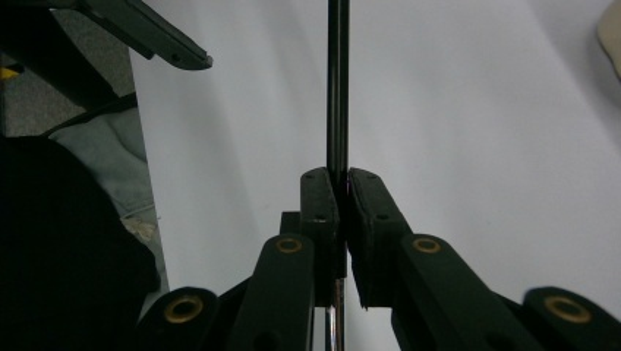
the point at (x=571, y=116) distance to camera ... 19 centimeters
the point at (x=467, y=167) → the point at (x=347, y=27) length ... 14 centimeters
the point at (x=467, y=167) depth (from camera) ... 19 centimeters
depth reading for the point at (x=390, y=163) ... 20 centimeters
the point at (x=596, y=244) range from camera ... 17 centimeters
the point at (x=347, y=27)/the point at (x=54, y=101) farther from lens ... The point at (x=54, y=101)
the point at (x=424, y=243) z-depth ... 7 centimeters
